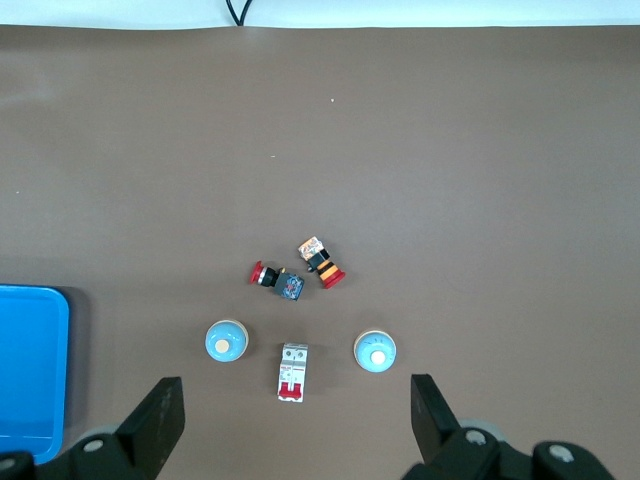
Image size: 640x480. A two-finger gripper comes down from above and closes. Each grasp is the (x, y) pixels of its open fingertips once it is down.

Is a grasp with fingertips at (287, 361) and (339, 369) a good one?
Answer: No

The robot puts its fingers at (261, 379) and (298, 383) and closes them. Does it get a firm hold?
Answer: No

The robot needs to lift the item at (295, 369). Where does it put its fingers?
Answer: [[274, 370], [311, 374]]

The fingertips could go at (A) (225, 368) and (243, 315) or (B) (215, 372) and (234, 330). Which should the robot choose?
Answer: A

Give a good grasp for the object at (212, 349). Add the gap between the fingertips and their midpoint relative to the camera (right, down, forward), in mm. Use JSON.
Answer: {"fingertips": [[209, 320], [247, 357]], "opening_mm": 82, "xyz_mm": [-143, 149, 590]}

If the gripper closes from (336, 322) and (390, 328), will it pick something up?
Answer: No

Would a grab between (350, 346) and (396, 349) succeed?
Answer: Yes

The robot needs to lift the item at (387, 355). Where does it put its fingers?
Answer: [[350, 359], [398, 337]]

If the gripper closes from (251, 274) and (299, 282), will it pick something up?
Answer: No

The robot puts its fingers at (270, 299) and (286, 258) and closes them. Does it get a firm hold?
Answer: Yes

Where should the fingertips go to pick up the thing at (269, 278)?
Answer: [[271, 295], [286, 262]]

